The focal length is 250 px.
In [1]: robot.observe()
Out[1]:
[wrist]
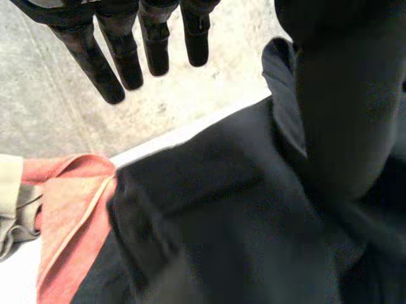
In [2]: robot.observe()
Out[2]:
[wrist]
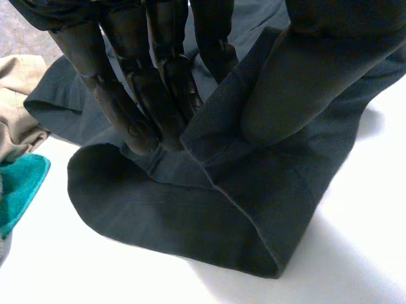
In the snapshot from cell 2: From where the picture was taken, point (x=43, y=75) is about forty centimetres away.
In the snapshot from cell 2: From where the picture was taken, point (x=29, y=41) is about fifty-eight centimetres away.
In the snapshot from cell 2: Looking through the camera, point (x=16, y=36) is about fifty-seven centimetres away.
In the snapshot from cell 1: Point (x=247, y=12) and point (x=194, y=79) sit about thirty centimetres from each other.
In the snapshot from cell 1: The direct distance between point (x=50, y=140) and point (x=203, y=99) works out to forty-two centimetres.
